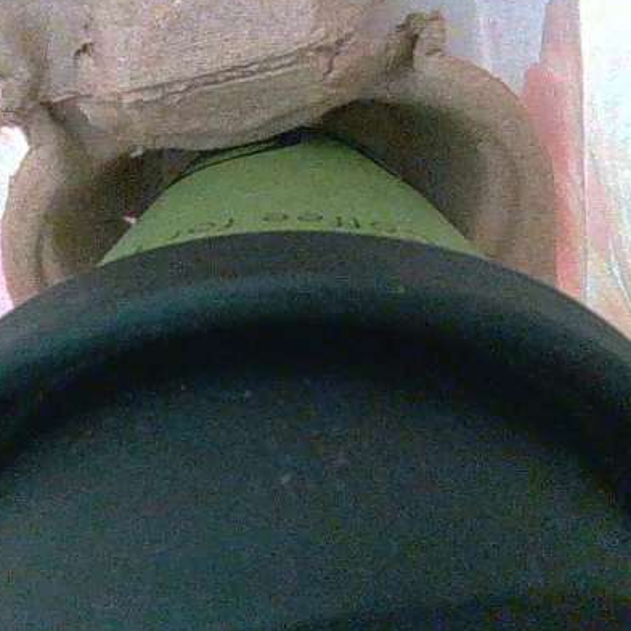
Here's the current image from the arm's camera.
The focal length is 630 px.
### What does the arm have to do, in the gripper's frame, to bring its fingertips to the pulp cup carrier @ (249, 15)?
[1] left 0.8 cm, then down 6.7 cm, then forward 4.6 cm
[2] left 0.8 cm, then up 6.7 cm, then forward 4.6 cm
[2] left 0.8 cm, then up 6.7 cm, then forward 4.6 cm

